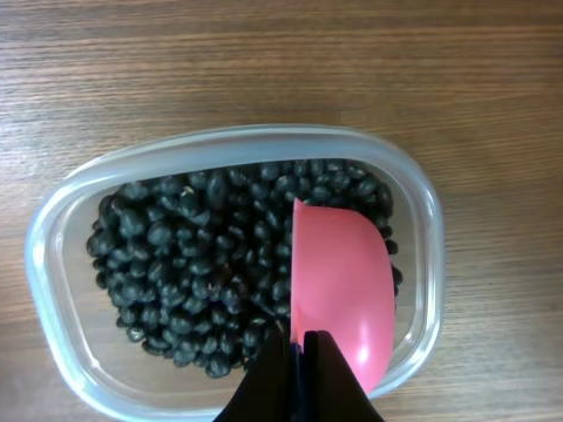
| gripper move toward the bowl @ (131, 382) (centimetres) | left by 7, down by 7 and forward by 5 |
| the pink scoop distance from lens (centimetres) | 12 |
